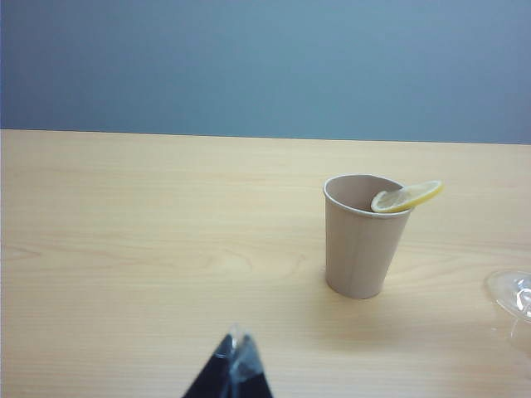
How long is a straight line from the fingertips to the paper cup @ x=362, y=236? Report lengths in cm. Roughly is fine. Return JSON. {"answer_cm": 22}
